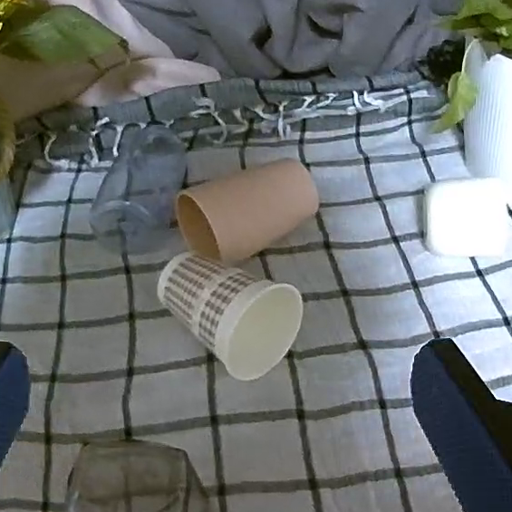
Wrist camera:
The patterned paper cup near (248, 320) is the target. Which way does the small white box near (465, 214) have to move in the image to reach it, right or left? left
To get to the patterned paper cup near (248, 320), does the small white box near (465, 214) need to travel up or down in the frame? down
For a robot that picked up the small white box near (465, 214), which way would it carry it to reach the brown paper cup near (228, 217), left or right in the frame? left
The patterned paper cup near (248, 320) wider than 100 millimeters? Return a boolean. False
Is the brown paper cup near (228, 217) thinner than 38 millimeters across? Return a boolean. False
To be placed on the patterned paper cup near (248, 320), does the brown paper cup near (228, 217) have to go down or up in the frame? down
